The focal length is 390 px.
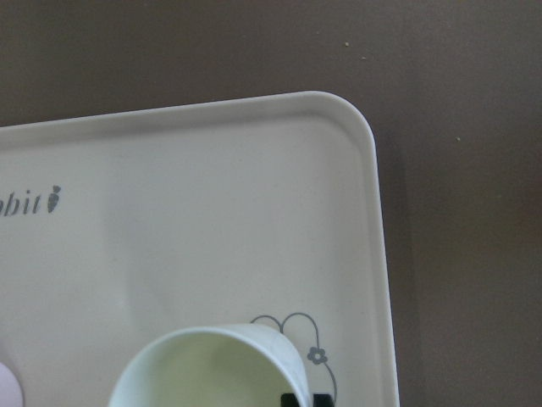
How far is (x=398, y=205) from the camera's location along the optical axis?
0.719 ft

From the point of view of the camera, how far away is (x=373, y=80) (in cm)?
22.5

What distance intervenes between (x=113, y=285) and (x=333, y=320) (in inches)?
5.18

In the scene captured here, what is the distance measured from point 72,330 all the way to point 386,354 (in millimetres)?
185

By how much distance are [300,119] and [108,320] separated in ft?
0.540

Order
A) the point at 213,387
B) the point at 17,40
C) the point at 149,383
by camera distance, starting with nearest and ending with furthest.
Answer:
1. the point at 149,383
2. the point at 213,387
3. the point at 17,40

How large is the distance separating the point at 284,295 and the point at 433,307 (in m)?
0.082

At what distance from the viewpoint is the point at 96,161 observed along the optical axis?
0.242 m

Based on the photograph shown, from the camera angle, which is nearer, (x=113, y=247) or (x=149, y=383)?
(x=149, y=383)

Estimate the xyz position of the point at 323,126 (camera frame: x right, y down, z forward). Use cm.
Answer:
(2.9, -4.3, 22.5)

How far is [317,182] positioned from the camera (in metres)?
0.224

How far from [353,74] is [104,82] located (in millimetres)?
154

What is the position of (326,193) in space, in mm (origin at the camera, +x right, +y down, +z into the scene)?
(31, -5, 223)

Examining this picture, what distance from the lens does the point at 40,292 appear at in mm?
242

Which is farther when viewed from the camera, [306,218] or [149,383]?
[306,218]

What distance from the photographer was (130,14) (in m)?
0.247

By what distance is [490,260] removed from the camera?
0.693 feet

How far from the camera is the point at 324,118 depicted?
223 mm

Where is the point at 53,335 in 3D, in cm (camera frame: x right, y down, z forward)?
(-13.4, 8.1, 23.9)

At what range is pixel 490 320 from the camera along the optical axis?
209mm

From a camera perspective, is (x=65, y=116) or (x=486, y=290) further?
(x=65, y=116)

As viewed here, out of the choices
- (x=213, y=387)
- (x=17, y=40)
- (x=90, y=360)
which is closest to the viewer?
(x=213, y=387)

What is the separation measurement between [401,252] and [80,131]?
0.204 m
